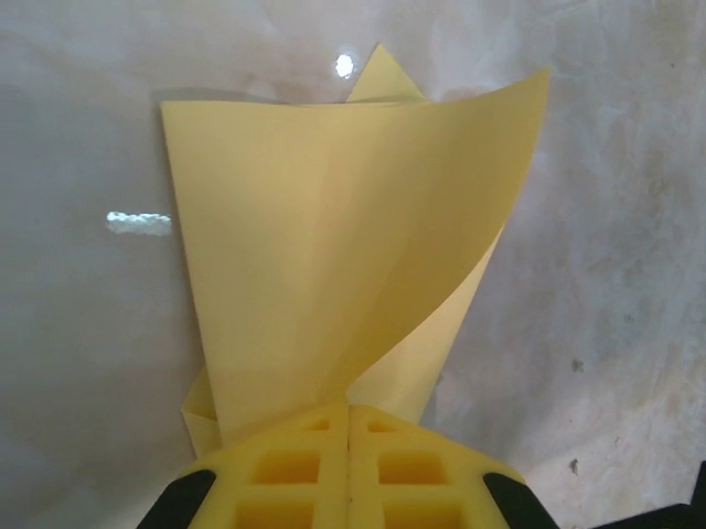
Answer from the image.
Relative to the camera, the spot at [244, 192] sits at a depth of 8.6 cm.
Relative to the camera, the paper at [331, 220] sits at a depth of 9.8 cm.
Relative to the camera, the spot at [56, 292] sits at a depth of 7.3 cm.
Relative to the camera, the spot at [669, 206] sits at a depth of 23.3 cm.
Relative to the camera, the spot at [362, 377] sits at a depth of 10.4 cm.
